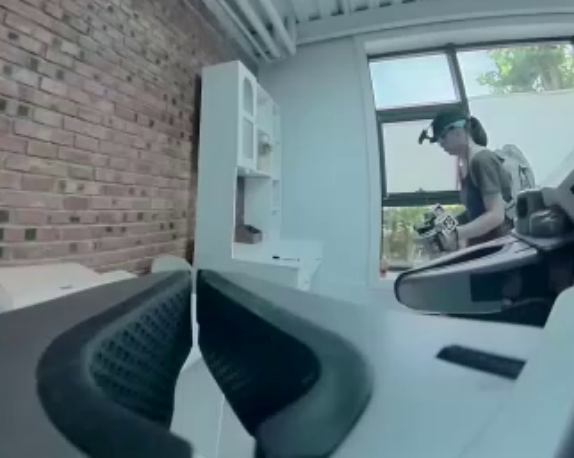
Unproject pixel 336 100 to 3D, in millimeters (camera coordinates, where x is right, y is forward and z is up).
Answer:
(550, 2585, 1240)

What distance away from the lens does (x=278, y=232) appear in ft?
8.134

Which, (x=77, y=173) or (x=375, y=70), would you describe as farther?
(x=375, y=70)

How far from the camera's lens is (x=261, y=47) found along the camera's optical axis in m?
2.306

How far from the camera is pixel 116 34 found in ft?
2.764

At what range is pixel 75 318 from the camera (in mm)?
59

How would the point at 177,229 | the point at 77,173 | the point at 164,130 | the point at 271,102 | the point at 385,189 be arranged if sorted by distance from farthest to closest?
the point at 385,189, the point at 271,102, the point at 177,229, the point at 164,130, the point at 77,173

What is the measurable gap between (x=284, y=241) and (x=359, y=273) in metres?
0.848

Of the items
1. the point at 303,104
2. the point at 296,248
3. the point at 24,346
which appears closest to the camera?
the point at 24,346

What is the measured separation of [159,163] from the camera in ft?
4.256

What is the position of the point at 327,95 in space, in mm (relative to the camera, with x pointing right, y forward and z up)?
(469, 2590, 1310)

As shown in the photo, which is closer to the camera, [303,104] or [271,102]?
[271,102]

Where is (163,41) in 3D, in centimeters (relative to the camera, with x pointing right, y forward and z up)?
(-66.1, 116.3, 105.3)

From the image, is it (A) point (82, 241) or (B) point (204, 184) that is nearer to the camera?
(A) point (82, 241)

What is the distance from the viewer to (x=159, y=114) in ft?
4.068

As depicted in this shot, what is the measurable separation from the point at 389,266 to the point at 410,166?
1.006m

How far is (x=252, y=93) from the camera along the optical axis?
1675mm

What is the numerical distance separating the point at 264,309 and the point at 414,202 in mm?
3050

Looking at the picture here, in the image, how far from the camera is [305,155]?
266.7 cm

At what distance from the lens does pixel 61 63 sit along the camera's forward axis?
0.625 metres

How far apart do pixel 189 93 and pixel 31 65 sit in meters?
1.062

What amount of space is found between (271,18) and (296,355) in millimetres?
2449

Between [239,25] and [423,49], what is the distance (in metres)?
2.078
